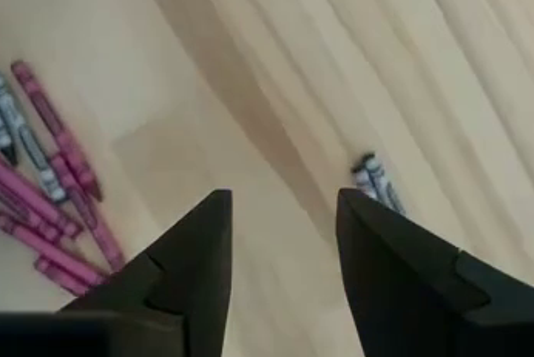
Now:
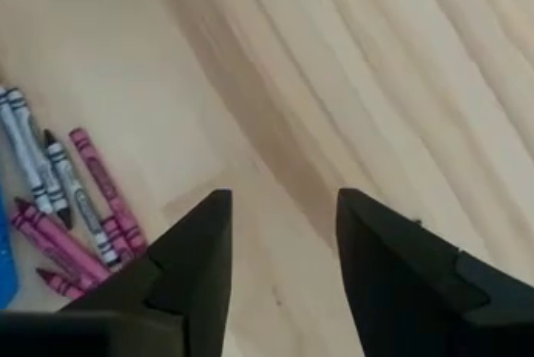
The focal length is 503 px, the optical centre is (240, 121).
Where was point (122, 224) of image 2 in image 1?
[70, 160]
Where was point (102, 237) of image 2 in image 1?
[49, 173]
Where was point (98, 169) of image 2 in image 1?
[42, 103]
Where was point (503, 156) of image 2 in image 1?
[456, 89]
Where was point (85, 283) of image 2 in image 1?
[33, 221]
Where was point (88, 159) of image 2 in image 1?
[32, 94]
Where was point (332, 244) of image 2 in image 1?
[286, 178]
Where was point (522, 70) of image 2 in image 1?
[477, 2]
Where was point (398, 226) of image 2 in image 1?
on the gripper
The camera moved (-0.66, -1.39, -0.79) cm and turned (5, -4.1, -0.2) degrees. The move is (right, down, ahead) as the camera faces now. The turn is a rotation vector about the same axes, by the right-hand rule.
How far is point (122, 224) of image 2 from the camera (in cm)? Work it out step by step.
Match in image 1: (70, 160)
Lens distortion: small
With the camera's turn undone = (70, 160) rotated by (-5, 4.1, 0.2) degrees = (107, 203)
Shift in y = 203 - 224 = -21 px
Pixels from centre = 203 - 121 = 82 px
Depth = (focal length · move down - pixels from centre · move ahead) / shift = (503 · (-1.39) - 82 · (-0.79)) / (-21) = (-699.17 - (-64.78)) / (-21) = -634.39 / (-21) = 30.2 cm
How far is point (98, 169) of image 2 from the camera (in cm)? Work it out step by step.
Match in image 1: (42, 103)
Lens distortion: small
With the camera's turn undone = (42, 103) rotated by (-5, 4.1, 0.2) degrees = (82, 146)
Shift in y = 146 - 169 = -23 px
Pixels from centre = 146 - 121 = 25 px
Depth = (focal length · move down - pixels from centre · move ahead) / shift = (503 · (-1.39) - 25 · (-0.79)) / (-23) = (-699.17 - (-19.75)) / (-23) = -679.42 / (-23) = 29.5 cm
